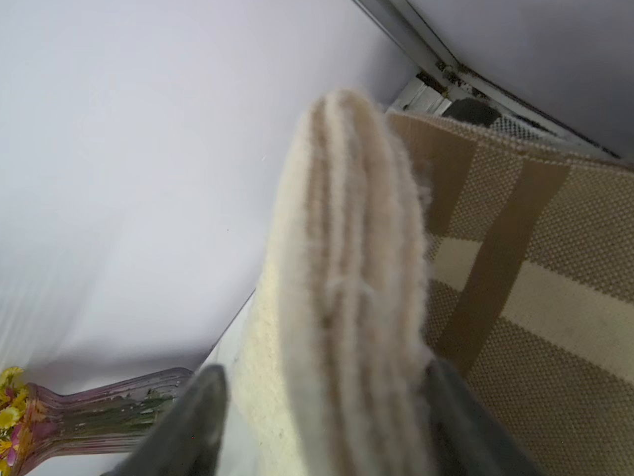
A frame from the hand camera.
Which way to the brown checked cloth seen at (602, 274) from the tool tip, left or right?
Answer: right
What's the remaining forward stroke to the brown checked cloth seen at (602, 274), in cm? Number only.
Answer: 6.6
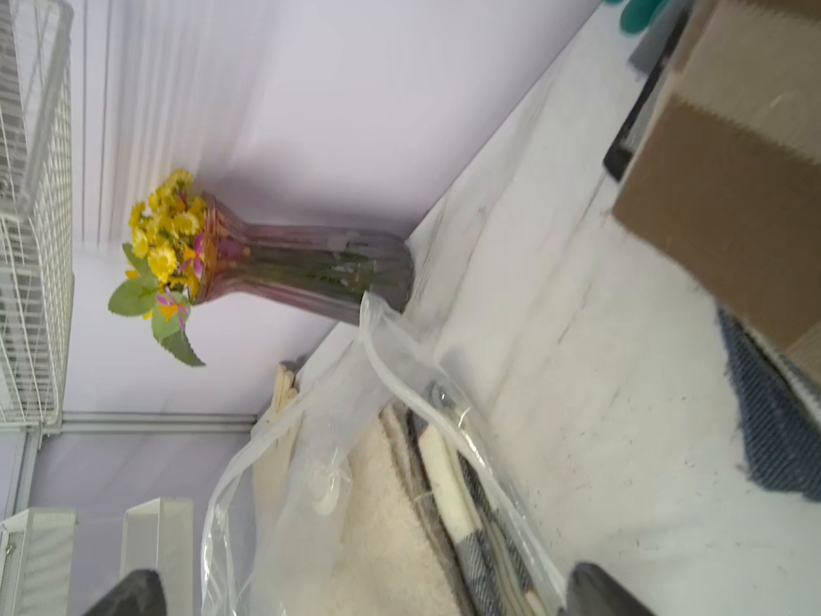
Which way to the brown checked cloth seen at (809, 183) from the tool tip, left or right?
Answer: right
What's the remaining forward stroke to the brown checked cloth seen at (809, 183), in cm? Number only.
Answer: 9.6
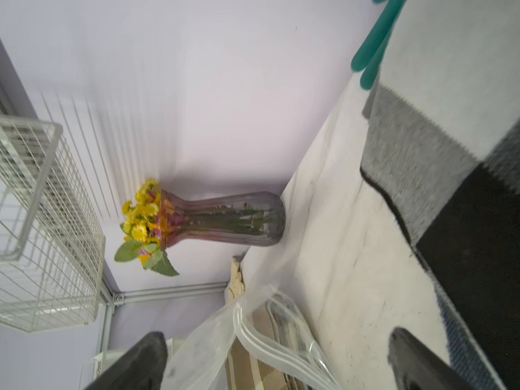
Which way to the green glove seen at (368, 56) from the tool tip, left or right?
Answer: right
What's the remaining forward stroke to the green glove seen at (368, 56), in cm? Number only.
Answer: 22.3
